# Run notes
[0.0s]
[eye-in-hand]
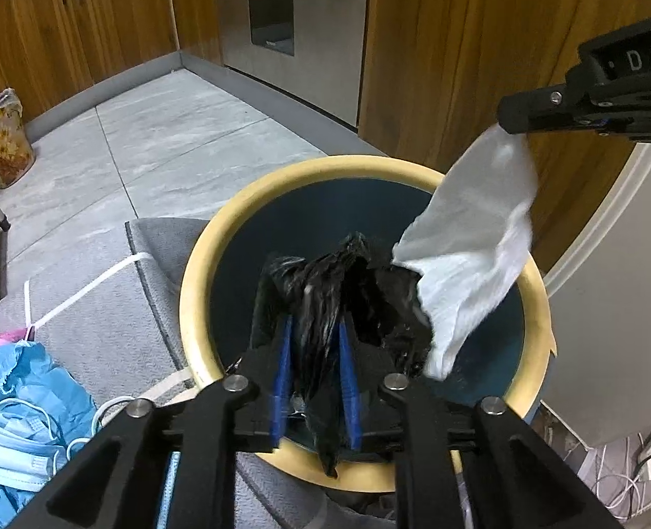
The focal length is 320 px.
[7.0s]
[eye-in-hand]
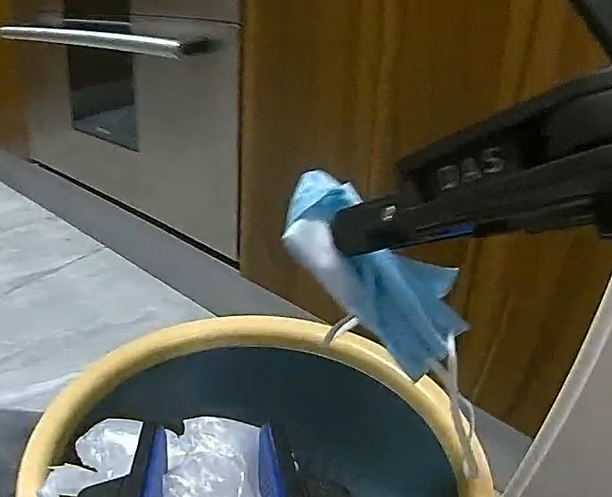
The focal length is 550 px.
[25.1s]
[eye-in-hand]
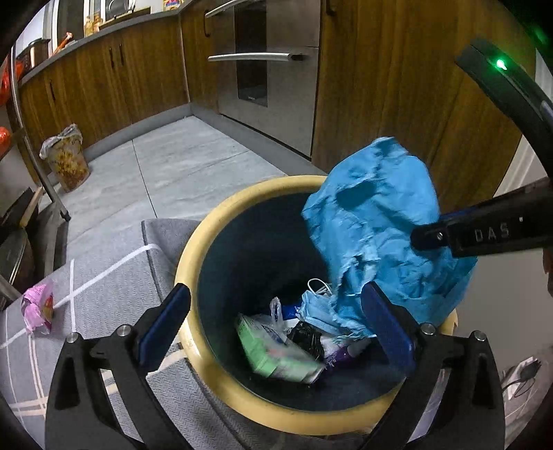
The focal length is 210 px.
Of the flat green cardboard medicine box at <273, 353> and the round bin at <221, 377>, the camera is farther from the flat green cardboard medicine box.
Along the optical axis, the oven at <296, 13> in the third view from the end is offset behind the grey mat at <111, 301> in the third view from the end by 28.1cm.
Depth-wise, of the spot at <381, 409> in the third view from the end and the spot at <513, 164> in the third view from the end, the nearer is the spot at <381, 409> in the third view from the end.
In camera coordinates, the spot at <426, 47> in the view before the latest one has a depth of 45.9cm.
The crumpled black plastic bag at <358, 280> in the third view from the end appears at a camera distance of 14.2cm.
